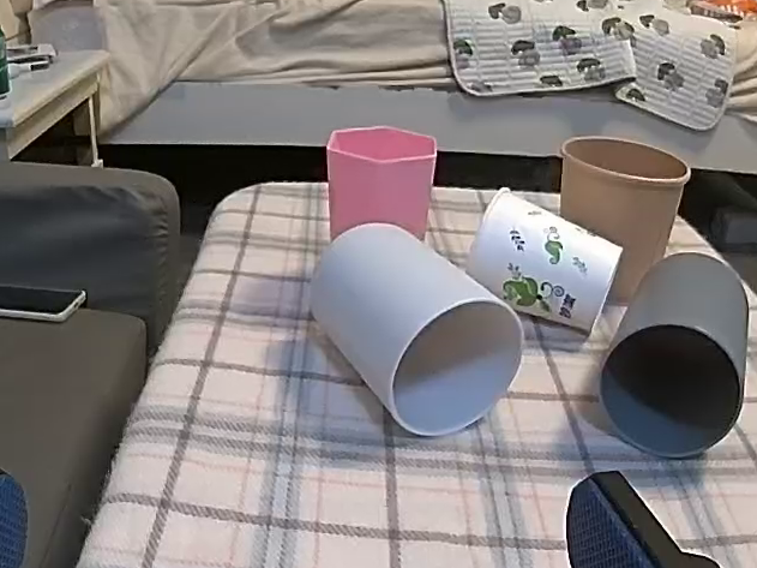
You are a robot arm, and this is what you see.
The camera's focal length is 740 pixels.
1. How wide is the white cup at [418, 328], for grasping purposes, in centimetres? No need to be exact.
Roughly 7 centimetres
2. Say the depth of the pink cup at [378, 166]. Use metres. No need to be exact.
Roughly 0.40 metres
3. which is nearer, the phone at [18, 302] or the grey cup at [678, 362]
The grey cup
